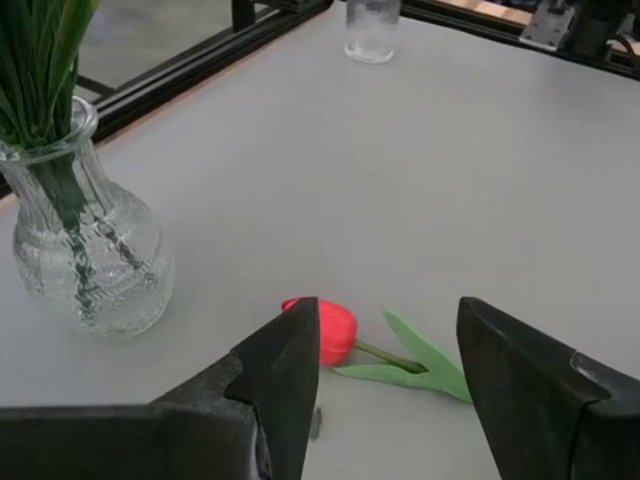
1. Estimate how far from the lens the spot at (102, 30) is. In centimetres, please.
Close to 251.3 cm.
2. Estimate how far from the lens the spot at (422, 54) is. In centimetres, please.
Close to 55.2 cm.
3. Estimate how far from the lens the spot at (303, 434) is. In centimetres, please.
Close to 8.6 cm.
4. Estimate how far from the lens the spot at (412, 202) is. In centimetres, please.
Close to 36.4 cm.
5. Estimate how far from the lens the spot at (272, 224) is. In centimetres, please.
Close to 34.2 cm.
